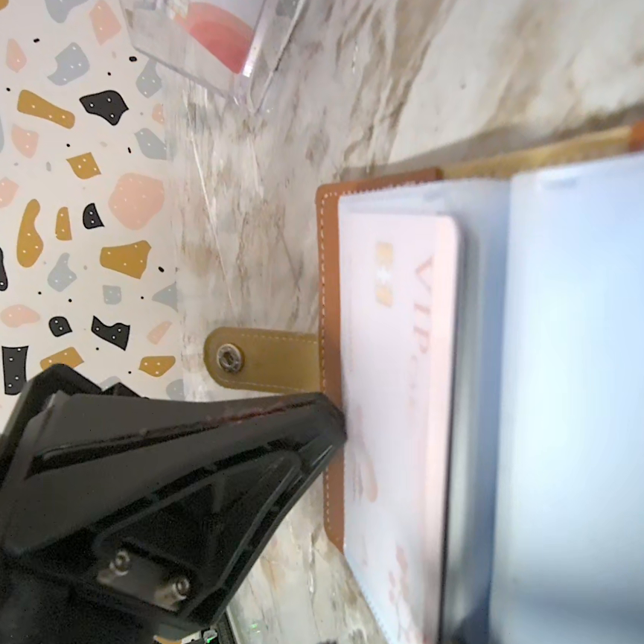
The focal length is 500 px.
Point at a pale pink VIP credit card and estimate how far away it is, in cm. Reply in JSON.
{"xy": [397, 254], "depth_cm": 9.5}
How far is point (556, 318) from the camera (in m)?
0.064
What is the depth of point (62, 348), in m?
0.579
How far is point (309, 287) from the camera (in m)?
0.174
